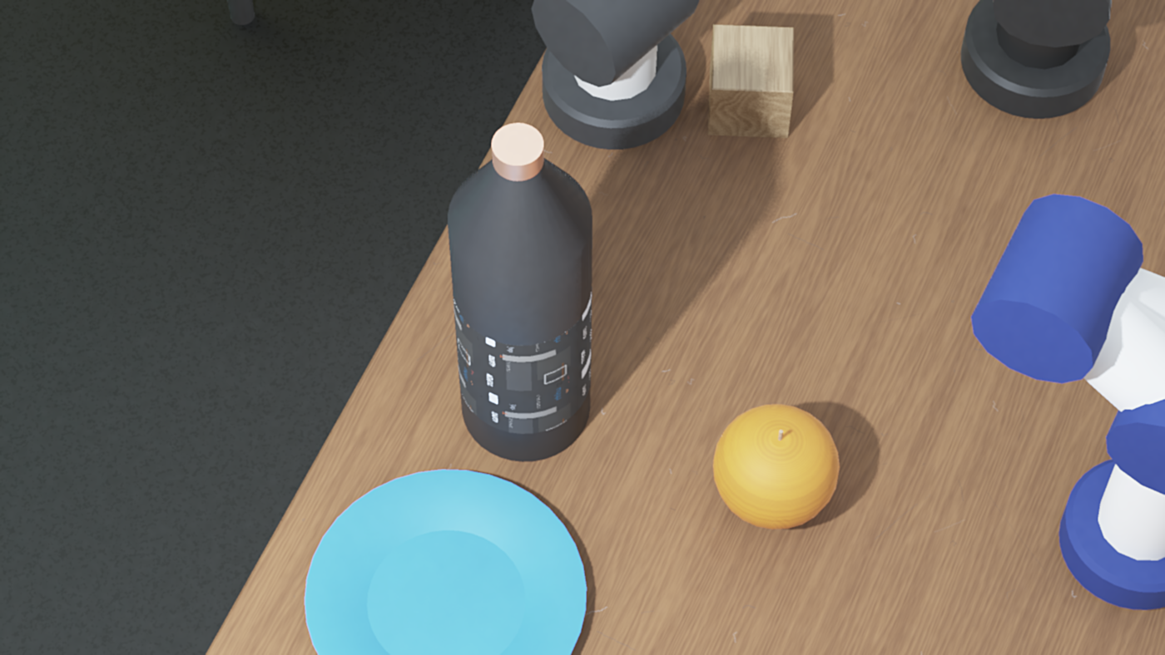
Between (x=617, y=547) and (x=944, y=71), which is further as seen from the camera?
(x=944, y=71)

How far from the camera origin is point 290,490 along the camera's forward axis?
2688 millimetres

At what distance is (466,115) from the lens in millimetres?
2931

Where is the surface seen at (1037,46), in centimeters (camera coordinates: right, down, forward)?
(32.5, -20.1, 186.1)

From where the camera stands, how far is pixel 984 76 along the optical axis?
1.887 m

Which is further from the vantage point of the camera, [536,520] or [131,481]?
[131,481]

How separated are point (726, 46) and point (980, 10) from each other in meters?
0.197

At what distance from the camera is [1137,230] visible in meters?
1.853

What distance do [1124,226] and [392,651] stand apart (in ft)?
1.767

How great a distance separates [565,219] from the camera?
5.089 ft

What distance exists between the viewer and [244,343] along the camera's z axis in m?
2.778

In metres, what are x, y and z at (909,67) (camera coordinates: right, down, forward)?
(0.242, -0.192, 1.926)

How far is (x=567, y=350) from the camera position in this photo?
1.649m

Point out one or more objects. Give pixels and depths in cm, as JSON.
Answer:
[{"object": "plate", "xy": [446, 573], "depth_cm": 170.9}]

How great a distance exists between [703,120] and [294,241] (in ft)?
3.370

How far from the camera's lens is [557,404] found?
1700 mm

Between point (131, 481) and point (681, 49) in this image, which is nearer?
point (681, 49)

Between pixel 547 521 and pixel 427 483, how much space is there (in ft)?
0.280
